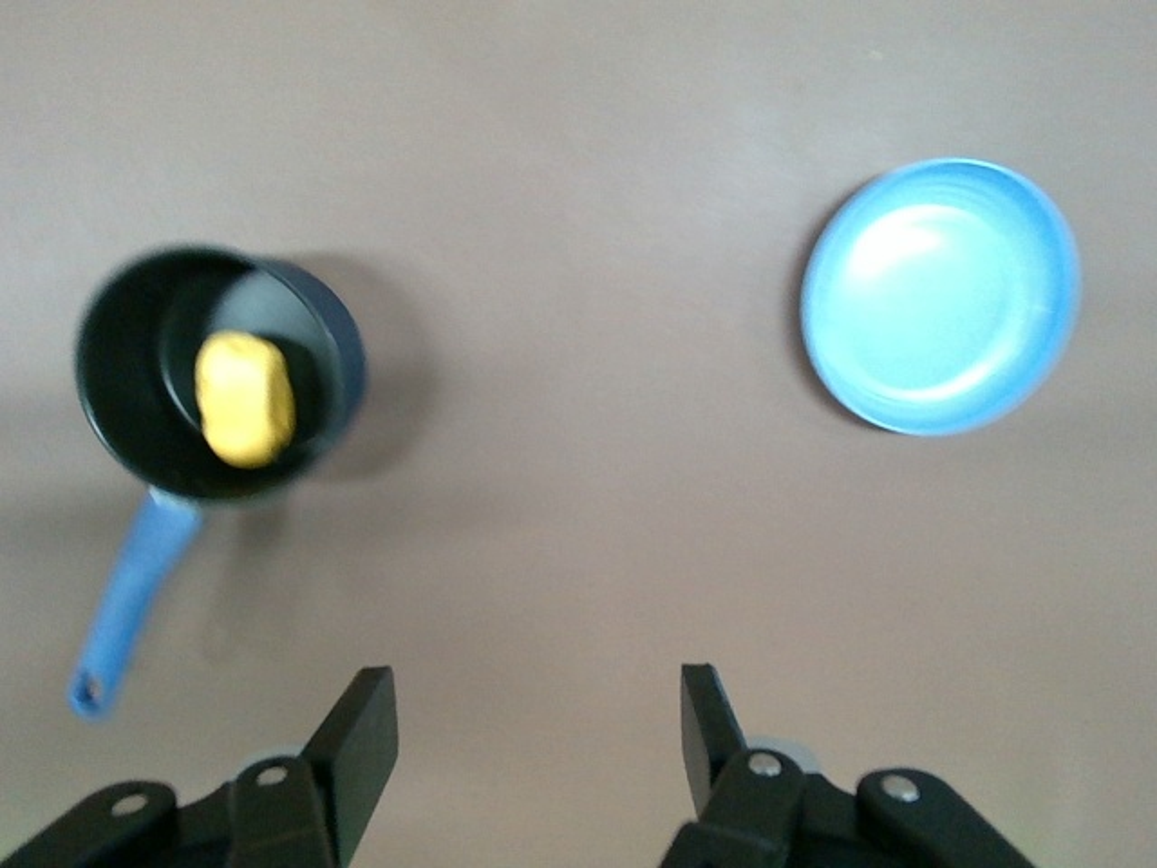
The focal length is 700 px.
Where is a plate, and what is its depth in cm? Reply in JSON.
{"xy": [942, 279], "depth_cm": 51.9}
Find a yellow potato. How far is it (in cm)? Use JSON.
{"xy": [243, 375], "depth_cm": 47.7}
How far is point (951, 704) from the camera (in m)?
0.603
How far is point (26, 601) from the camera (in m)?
0.567
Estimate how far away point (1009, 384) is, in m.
0.528
